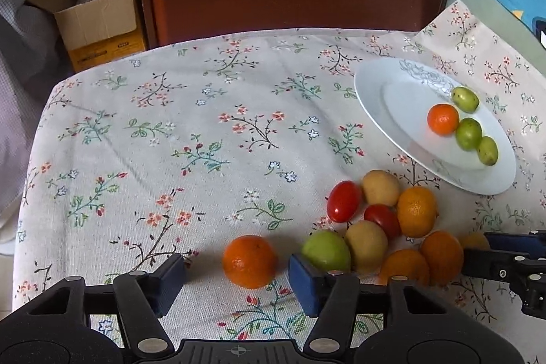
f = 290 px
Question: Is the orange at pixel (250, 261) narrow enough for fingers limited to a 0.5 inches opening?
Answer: No

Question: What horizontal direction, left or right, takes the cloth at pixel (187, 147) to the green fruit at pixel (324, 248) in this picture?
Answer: Right

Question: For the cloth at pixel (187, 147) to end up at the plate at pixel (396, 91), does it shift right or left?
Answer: Right

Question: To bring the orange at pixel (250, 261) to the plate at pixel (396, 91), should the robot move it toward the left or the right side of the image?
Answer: Right

